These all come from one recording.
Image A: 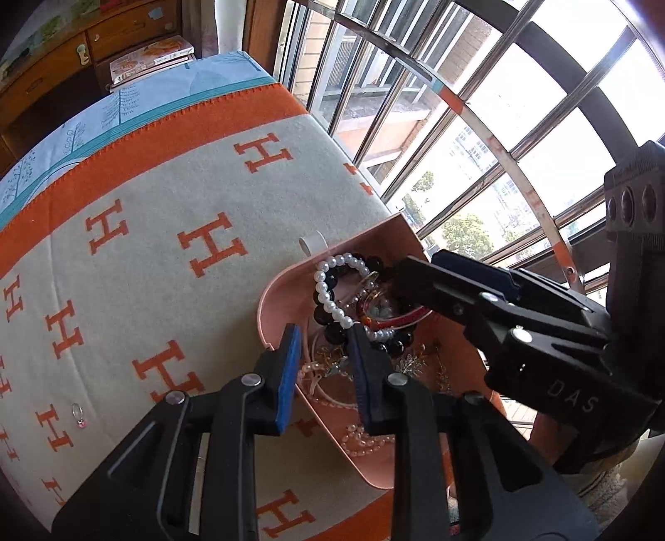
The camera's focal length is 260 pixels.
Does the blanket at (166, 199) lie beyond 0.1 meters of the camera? Yes.
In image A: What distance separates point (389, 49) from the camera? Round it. Approximately 0.33 meters.
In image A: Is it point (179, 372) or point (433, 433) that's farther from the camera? I'd go with point (179, 372).
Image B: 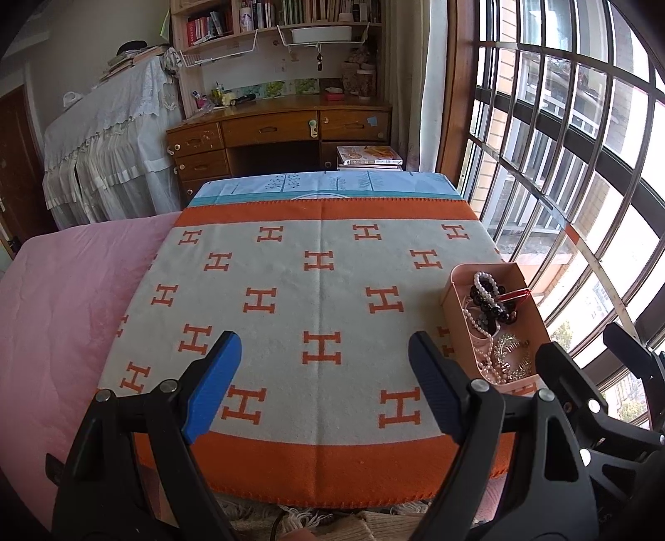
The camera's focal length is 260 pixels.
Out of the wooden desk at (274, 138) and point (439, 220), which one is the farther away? The wooden desk at (274, 138) is the farther one.
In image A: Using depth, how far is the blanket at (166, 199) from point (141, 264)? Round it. My estimate is 0.06 meters.
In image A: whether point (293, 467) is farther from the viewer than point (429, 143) No.
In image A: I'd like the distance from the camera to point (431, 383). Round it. The camera is 0.19 meters from point (431, 383).
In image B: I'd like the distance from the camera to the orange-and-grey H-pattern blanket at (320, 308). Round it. 0.34 meters from the camera.
